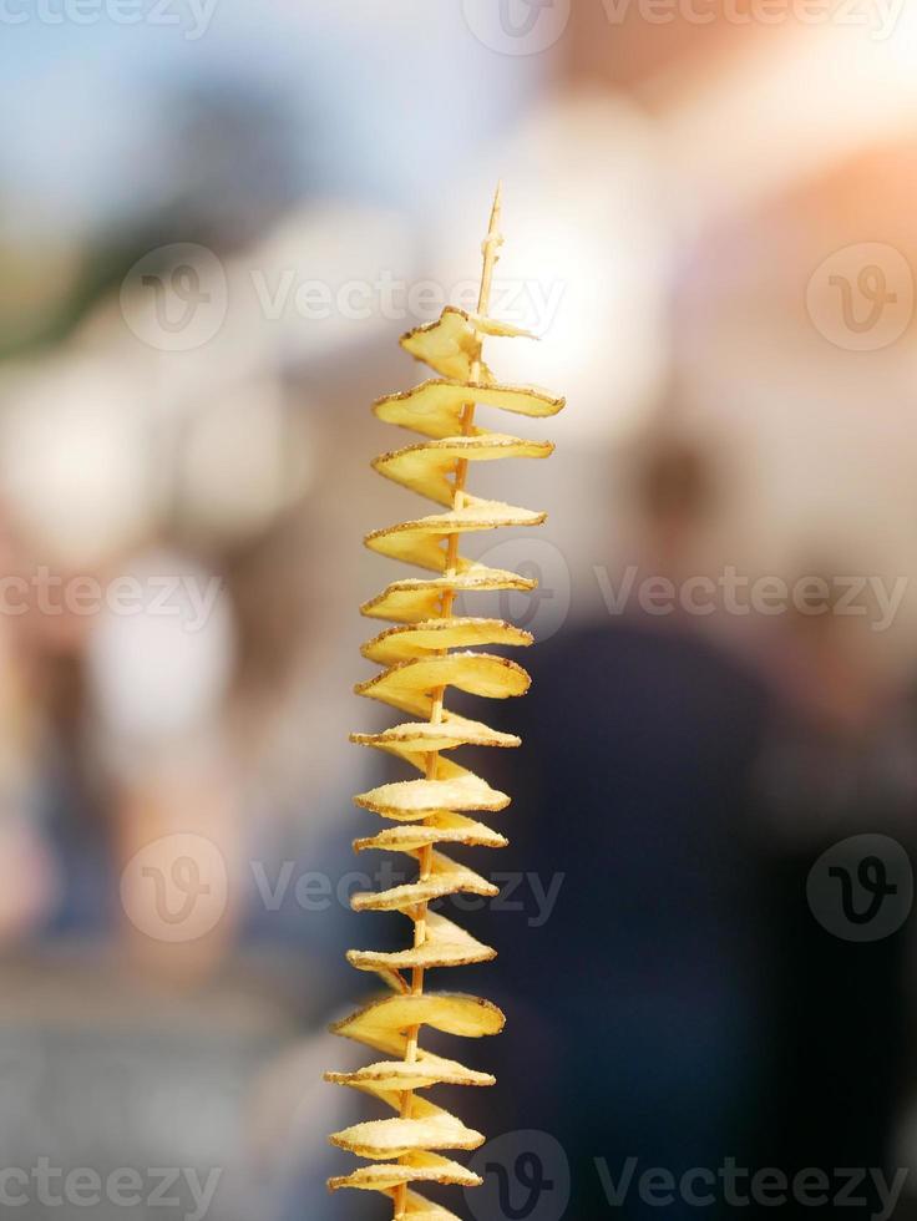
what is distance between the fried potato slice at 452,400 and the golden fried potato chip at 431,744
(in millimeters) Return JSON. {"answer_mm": 97}
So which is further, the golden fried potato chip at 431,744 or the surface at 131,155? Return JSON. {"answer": "surface at 131,155"}
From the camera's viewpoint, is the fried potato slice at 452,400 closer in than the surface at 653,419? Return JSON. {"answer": true}
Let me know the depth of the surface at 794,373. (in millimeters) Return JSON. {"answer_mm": 722}
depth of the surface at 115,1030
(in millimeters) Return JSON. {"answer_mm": 704}
